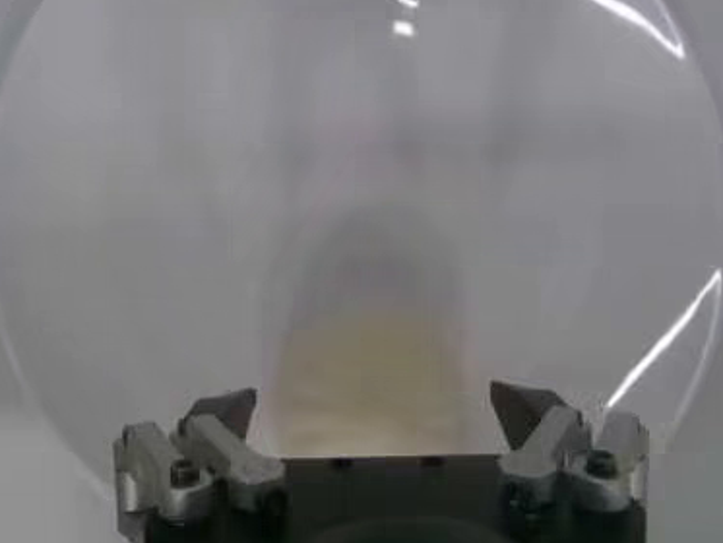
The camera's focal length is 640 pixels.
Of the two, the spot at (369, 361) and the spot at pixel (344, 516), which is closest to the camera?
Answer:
the spot at pixel (344, 516)
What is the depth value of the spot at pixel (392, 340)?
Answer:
approx. 286 mm
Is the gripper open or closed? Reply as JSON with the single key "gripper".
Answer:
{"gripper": "open"}
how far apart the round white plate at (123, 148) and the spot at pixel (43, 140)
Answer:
approx. 31 mm
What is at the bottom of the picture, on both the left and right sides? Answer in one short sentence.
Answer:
They are the metal and black fingers of a gripper.
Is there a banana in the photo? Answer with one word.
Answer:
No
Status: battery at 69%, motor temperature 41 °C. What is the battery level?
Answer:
The battery is at 69%.
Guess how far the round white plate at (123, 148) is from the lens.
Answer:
approx. 269 mm
